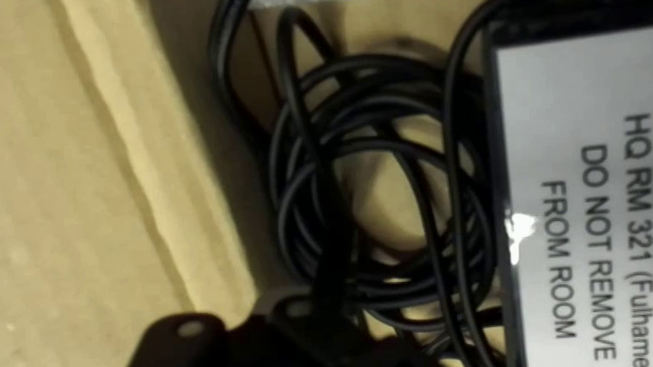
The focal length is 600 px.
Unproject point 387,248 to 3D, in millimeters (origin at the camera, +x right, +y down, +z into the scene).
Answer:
(19, 20, 188)

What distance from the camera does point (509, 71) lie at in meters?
0.124

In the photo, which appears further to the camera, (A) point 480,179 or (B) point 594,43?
(A) point 480,179

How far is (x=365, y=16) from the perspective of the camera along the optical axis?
15.6 centimetres

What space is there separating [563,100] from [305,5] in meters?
0.072

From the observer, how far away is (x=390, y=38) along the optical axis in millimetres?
156

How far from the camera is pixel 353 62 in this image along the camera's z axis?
0.154m

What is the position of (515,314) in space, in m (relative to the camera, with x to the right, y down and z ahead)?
(0.048, 0.033, 0.149)

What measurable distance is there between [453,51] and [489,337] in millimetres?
92

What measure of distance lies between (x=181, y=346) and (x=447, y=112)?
0.267 ft

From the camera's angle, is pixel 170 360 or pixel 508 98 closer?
pixel 170 360

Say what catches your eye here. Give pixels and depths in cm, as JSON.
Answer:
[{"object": "power pack", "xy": [595, 212], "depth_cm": 13.1}]

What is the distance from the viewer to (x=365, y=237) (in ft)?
0.617

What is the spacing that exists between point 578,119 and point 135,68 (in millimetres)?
98

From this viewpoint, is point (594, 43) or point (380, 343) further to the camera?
point (594, 43)

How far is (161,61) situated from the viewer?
5.57 inches

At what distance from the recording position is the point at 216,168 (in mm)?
155

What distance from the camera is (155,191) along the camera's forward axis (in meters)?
0.153
